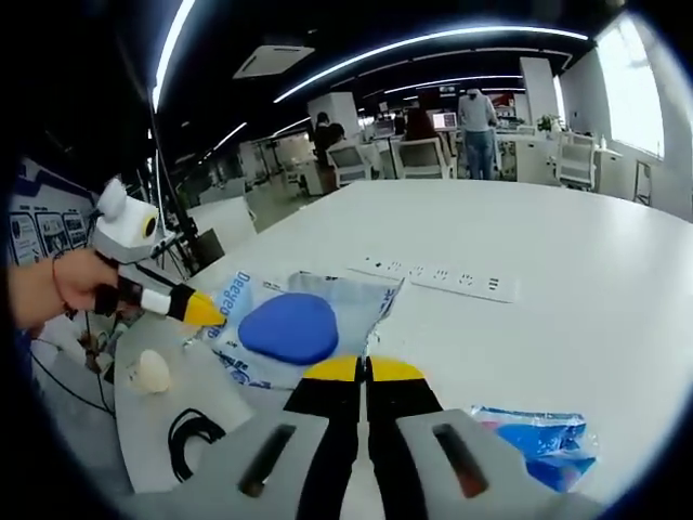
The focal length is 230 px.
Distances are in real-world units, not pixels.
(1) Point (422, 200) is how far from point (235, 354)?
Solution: 60.9 cm
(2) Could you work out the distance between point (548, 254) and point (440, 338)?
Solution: 26.3 cm
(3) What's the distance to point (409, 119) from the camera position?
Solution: 173.1 cm
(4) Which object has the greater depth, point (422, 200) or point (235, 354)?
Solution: point (422, 200)
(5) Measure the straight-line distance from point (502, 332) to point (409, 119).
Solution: 199.8 cm
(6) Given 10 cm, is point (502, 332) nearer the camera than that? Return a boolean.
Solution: false
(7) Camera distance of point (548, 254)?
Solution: 29.5 cm
